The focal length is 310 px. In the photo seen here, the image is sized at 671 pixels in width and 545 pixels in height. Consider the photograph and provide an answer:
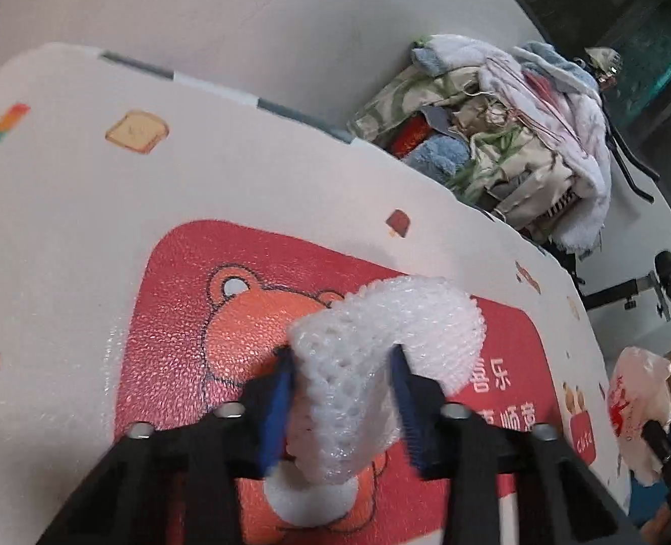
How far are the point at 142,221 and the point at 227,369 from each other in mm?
89

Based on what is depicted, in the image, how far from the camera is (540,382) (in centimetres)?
25.5

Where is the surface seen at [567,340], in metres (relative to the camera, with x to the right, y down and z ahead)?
(0.336, 0.099, 0.350)

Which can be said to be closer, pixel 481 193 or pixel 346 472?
pixel 346 472

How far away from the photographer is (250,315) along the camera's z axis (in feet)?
0.486

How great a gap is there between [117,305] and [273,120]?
21.3cm

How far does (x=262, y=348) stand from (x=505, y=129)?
81.3 centimetres

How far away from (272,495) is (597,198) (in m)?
0.941

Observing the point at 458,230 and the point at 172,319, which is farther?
the point at 458,230

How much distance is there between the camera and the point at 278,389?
8.8 centimetres

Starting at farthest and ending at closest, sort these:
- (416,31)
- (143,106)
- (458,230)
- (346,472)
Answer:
(416,31)
(458,230)
(143,106)
(346,472)

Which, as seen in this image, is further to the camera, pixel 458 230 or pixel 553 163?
pixel 553 163

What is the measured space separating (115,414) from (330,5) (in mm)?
942

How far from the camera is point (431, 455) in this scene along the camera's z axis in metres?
0.065

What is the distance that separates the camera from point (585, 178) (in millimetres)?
551

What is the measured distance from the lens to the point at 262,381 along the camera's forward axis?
0.093 meters

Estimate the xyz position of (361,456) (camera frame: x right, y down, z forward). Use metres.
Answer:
(0.010, 0.071, 0.105)

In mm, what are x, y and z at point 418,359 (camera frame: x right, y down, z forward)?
(35, 37, 125)

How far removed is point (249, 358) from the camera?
0.136 m

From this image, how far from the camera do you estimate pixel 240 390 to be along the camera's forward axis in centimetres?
12.6

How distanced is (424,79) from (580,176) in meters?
0.533

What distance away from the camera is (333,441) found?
0.097m

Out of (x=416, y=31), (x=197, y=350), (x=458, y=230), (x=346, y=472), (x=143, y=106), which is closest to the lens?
(x=346, y=472)
